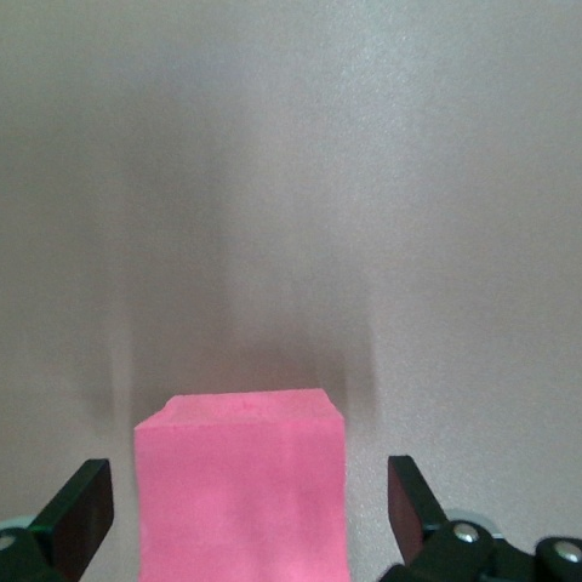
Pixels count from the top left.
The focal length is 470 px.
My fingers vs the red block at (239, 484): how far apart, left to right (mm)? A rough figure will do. Estimate: 1 millimetre left.
